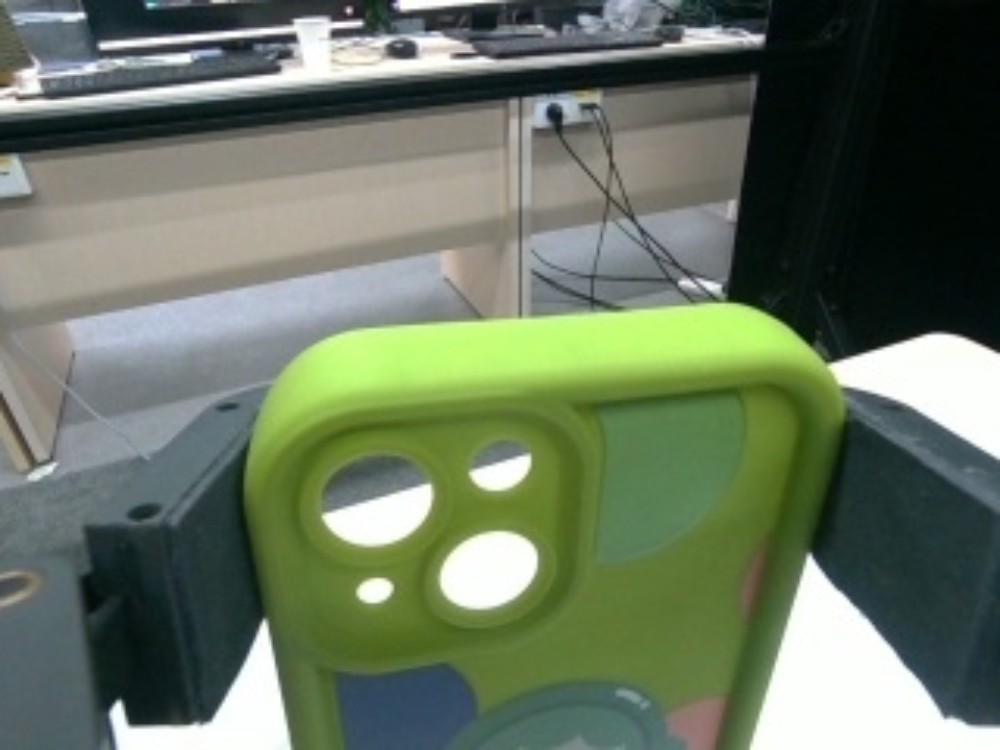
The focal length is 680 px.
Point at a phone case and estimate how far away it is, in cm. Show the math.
Location: (535, 607)
Opposite edges: (248, 526), (814, 526)
Size in pixels = 814 − 248 = 566 px
Physical size ≈ 7.2 cm
Distance from the camera = focal length × physical size ÷ size in pixels = 680 × 7.2 ÷ 566 = 8.7 cm
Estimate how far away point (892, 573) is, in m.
0.08
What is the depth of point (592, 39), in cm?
162.4
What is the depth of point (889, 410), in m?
0.09
